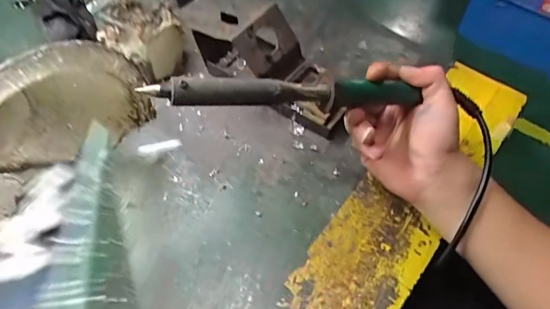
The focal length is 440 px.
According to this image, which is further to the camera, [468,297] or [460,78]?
[460,78]

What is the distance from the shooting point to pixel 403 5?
5.429 ft

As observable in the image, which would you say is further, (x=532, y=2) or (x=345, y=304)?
(x=532, y=2)

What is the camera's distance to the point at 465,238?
381mm

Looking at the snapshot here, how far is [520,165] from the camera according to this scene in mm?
1295

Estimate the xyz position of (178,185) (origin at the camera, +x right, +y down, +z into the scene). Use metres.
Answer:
(-0.093, 0.029, 0.424)

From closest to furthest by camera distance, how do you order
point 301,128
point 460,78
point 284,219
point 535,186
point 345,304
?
point 345,304 < point 284,219 < point 301,128 < point 460,78 < point 535,186

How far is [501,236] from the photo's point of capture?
37.6 centimetres

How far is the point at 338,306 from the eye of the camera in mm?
363

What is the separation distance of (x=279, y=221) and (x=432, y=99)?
170 mm

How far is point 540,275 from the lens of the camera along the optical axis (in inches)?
14.80

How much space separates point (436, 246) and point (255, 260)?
16.4cm

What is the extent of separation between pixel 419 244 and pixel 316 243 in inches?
3.64

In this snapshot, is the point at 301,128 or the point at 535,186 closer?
the point at 301,128

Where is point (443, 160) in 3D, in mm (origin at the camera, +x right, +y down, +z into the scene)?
(139, 5, 365)

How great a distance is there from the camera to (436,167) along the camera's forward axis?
0.368 m

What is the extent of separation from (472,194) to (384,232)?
0.083m

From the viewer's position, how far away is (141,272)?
367 millimetres

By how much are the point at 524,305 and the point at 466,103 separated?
184mm

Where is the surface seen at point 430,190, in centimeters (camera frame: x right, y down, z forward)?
(13.4, 3.1, 37.8)

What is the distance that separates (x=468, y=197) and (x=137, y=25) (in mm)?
393

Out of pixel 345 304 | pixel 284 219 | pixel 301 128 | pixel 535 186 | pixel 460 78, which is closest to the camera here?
pixel 345 304

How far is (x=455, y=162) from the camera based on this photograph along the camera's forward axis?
36.7 cm
